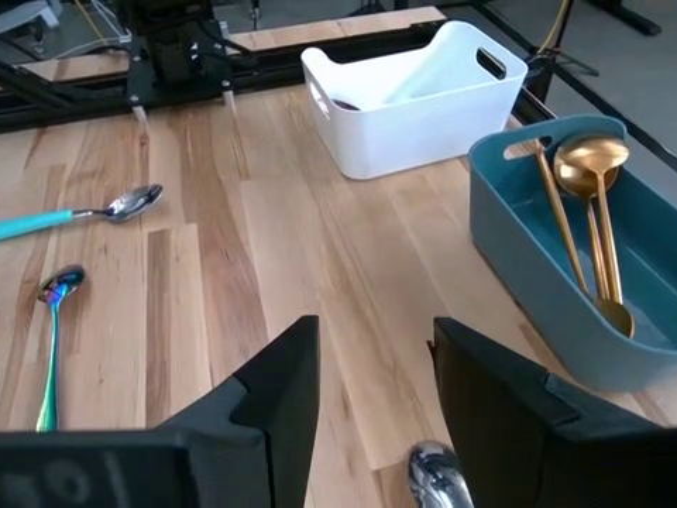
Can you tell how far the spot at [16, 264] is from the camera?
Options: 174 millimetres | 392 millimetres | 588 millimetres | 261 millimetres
392 millimetres
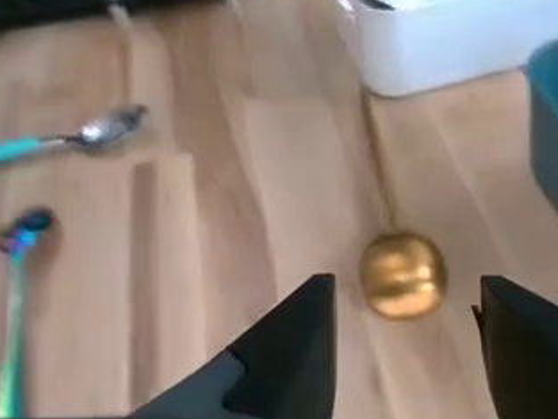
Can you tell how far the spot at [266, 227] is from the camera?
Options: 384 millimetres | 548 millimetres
384 millimetres
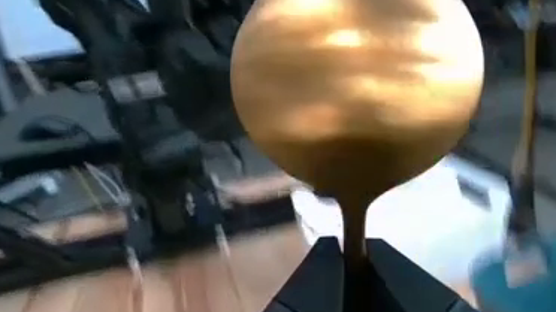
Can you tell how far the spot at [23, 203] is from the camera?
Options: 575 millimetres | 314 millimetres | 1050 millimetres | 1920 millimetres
1920 millimetres
